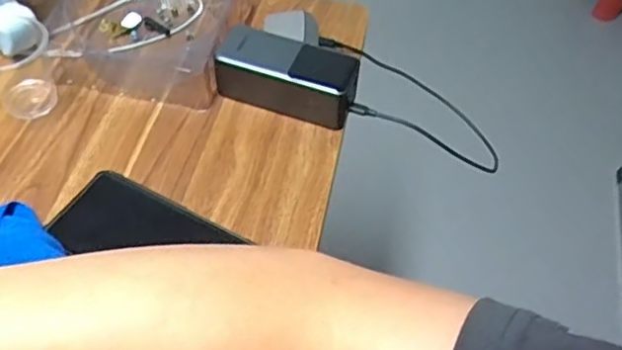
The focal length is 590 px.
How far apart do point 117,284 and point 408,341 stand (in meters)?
0.10

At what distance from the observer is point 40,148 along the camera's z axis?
529 millimetres

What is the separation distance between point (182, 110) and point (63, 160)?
11.7 centimetres

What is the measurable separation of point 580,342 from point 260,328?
11.1 centimetres

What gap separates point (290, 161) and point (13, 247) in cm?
23.7

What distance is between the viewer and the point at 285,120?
57.2 centimetres

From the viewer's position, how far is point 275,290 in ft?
0.69

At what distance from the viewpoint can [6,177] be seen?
50.7 centimetres

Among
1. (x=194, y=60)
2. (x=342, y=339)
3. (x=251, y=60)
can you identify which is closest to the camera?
(x=342, y=339)

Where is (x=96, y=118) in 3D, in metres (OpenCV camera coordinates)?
(-0.202, -0.053, 0.557)

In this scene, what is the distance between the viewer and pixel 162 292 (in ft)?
0.66

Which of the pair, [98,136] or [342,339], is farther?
[98,136]

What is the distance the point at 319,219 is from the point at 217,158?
0.11 m

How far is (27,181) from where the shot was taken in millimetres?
505

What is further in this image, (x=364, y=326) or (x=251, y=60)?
(x=251, y=60)

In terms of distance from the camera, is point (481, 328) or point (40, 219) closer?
point (481, 328)

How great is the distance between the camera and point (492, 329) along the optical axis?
20.8 cm

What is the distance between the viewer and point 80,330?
189 mm

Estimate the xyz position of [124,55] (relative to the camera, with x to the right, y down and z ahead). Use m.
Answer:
(-0.193, -0.123, 0.614)

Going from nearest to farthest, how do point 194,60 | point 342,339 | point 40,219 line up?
point 342,339 → point 40,219 → point 194,60

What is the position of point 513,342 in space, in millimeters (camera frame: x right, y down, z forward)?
(69, 57, 203)

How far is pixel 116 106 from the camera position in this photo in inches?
22.32

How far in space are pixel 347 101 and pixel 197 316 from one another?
0.39 meters
